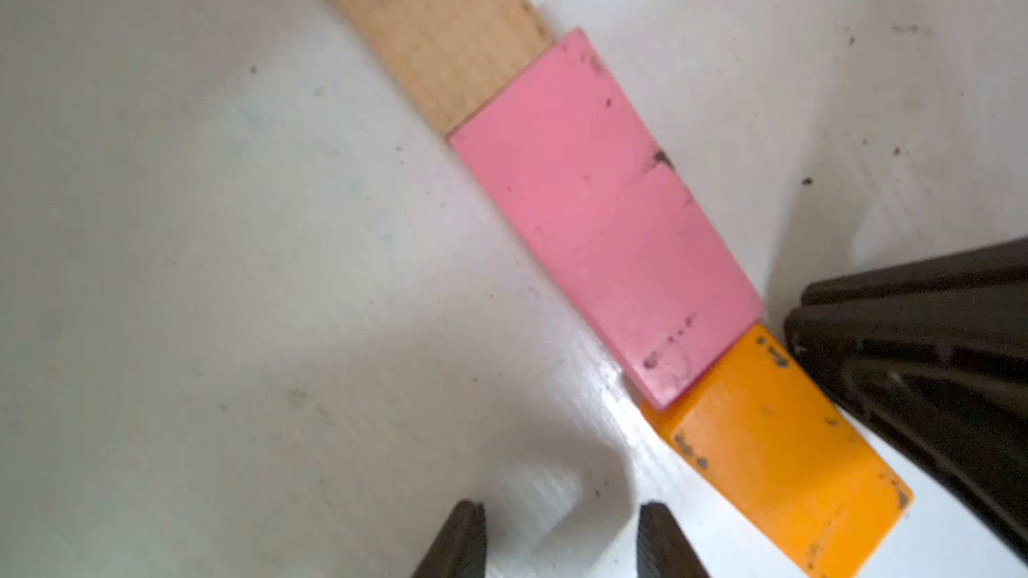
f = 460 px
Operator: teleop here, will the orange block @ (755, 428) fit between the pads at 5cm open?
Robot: Yes
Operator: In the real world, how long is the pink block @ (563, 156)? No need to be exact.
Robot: Approx. 6cm
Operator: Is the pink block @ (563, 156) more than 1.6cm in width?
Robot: Yes
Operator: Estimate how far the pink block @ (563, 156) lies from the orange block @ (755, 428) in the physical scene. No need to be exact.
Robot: Approx. 6cm
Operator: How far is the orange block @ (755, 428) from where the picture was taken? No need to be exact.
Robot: Approx. 9cm
